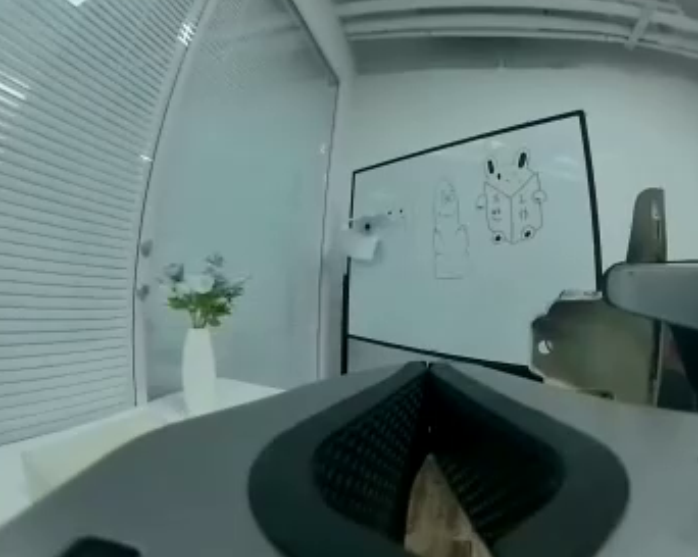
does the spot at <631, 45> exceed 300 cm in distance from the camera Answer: no
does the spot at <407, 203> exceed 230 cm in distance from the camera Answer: no
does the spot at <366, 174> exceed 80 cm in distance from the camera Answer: yes
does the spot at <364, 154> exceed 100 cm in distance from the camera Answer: yes
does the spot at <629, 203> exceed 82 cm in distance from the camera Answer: yes
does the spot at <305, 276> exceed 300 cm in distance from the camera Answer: no
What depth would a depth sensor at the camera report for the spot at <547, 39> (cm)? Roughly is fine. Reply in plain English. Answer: Somewhere near 146 cm.
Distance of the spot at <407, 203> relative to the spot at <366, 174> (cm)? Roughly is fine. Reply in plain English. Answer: About 34 cm.
